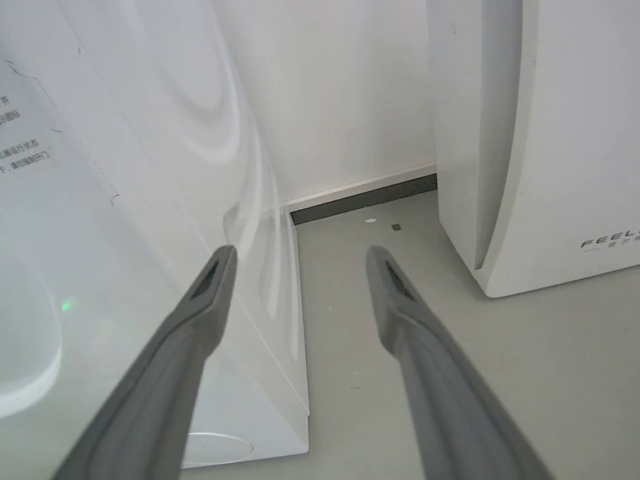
Input: How far is the white slanted FEELBIRD appliance near (x=577, y=147) from the surface at (x=498, y=257)?
A. 16.9cm B. 10.6cm C. 27.1cm D. 43.3cm
Output: A
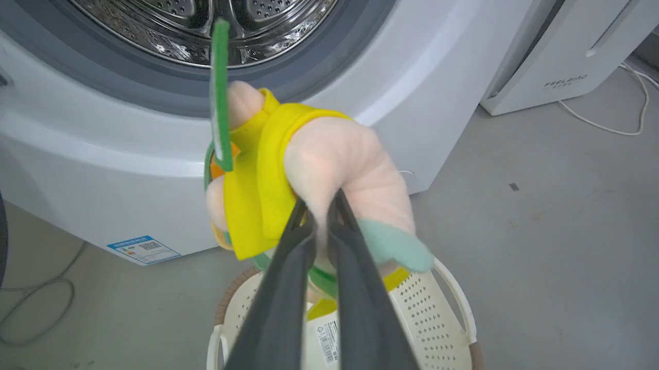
Input: How far is the surface at (x=108, y=226) from the basket near (x=443, y=318)?
A. 49.2cm B. 73.4cm
Output: A
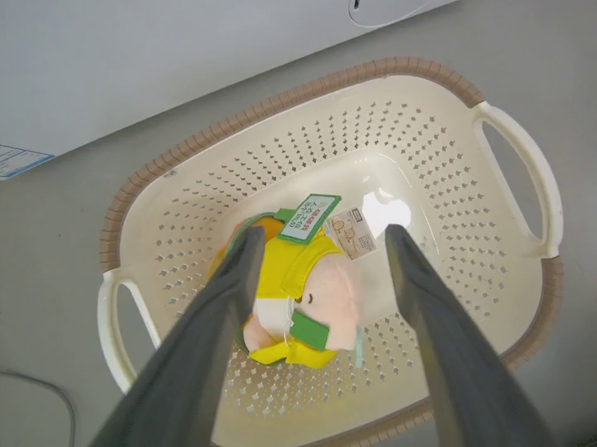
Input: How far is the surface at (x=74, y=153) from the small soft hamburger-shaped plush toy near (x=303, y=280)?
A. 36.3cm B. 55.0cm
Output: A
